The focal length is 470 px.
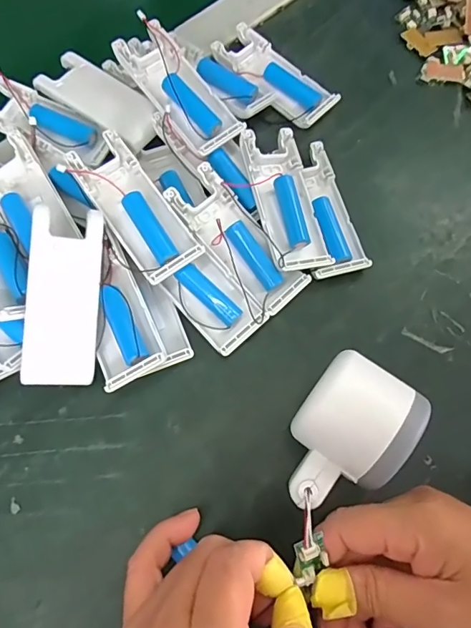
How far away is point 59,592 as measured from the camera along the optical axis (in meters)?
0.252

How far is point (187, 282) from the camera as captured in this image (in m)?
0.297

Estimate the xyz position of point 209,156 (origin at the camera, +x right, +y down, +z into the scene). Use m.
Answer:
(-0.018, -0.110, 0.327)

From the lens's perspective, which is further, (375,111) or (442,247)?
(375,111)

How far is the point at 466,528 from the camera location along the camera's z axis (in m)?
0.211

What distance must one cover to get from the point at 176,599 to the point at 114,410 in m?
0.117

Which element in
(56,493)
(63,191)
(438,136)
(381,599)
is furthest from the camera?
(438,136)

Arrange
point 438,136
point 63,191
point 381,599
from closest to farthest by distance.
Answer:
point 381,599 → point 63,191 → point 438,136

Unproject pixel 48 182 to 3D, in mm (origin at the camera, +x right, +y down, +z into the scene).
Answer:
(-123, -86, 306)

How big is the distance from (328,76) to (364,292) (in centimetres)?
18.9

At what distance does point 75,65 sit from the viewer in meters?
0.354

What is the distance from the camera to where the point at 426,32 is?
0.399 m

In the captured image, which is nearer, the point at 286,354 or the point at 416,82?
the point at 286,354

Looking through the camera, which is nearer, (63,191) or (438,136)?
(63,191)

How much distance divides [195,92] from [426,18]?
0.233 m

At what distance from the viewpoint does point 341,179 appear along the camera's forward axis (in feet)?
1.120

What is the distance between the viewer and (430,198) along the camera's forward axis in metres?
0.343

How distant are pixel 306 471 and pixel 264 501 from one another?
4.0 cm

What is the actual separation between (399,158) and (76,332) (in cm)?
26.8

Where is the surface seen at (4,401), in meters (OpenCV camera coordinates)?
(-0.141, 0.053, 0.284)

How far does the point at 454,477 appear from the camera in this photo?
0.901 ft

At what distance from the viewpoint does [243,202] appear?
0.321 meters

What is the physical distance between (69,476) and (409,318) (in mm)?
235
